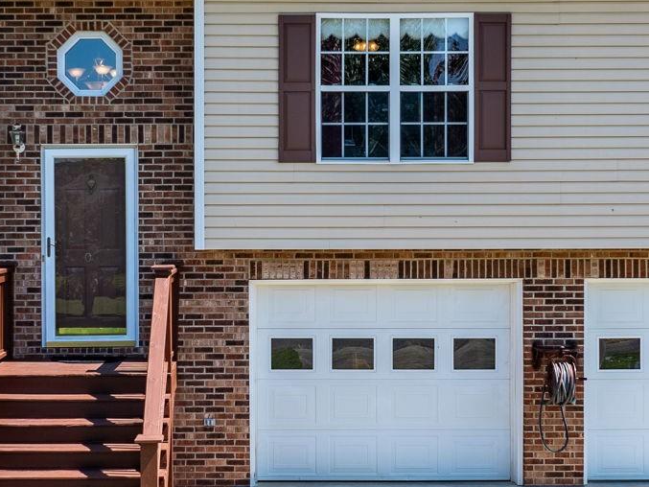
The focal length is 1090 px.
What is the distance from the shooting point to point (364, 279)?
10913 millimetres

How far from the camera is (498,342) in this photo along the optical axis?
1126cm

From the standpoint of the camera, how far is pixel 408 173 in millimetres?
10768

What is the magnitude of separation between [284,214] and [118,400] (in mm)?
2415

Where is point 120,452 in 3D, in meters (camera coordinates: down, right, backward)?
(1.79, -1.76, -9.26)

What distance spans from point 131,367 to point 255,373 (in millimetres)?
1405

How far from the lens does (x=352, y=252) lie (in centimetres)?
1083

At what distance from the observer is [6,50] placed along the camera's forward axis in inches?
417

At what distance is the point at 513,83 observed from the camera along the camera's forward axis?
1084 centimetres

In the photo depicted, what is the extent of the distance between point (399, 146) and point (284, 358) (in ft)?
8.00

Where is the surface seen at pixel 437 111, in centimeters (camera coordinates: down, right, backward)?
(-131, 111, -1088)

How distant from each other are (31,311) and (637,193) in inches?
241

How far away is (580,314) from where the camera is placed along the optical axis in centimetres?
1115

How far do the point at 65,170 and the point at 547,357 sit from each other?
516cm

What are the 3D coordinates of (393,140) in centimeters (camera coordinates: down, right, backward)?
(-102, 67, -1078)

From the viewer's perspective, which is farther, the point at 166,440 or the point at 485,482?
the point at 485,482

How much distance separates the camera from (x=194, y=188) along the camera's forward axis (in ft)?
35.1

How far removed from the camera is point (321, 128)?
10716mm

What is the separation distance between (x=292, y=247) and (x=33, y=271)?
260cm
